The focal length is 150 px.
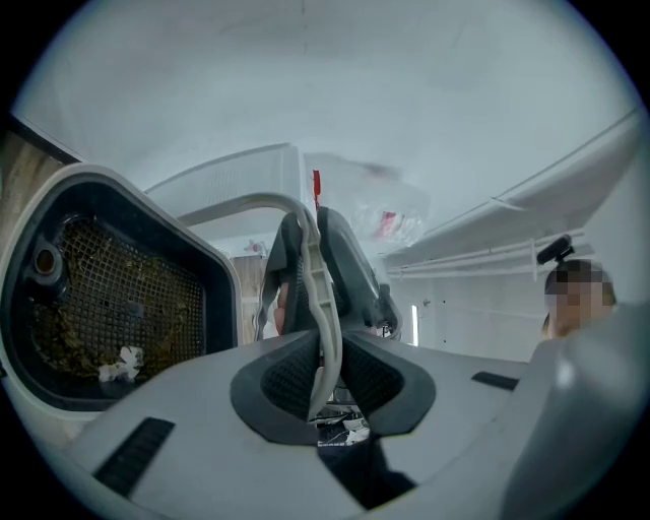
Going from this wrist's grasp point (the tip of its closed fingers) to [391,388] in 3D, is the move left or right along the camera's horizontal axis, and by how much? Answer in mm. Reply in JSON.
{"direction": "right", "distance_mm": 23}

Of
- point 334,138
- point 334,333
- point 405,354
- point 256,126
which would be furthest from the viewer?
point 334,138

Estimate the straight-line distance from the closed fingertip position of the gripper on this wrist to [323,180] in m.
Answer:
0.478

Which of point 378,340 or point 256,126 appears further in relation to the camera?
point 256,126

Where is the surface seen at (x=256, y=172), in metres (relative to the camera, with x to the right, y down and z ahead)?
(-0.205, -0.258, 0.393)

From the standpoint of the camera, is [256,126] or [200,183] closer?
[256,126]

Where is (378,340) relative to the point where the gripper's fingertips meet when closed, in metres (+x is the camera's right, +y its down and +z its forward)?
(0.025, -0.002, -0.023)

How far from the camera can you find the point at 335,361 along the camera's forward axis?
3.71 inches

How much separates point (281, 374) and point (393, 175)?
0.620 meters

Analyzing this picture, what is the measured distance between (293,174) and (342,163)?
0.169 meters

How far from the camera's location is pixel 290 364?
0.247ft

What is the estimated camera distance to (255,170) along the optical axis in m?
0.394

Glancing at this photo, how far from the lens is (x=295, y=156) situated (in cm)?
39.7

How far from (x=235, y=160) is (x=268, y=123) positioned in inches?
7.05

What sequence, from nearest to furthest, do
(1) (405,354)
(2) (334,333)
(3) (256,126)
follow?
(1) (405,354) → (2) (334,333) → (3) (256,126)

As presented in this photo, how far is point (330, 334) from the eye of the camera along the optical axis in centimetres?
9.7

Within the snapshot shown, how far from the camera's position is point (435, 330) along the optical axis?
2585 mm

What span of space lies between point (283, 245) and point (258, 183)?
370 millimetres

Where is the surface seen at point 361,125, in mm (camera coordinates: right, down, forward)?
(85, -329, 300)

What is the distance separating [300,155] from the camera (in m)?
0.401

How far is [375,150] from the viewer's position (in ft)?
1.259

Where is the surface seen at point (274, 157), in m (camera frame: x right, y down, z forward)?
(-0.153, -0.303, 0.395)

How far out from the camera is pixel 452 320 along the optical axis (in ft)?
7.446

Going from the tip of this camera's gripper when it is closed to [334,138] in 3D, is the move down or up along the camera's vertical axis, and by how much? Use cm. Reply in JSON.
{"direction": "up", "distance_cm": 37.5}

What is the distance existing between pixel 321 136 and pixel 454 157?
427mm

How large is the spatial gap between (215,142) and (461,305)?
11.192 ft

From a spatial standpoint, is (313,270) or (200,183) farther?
(200,183)
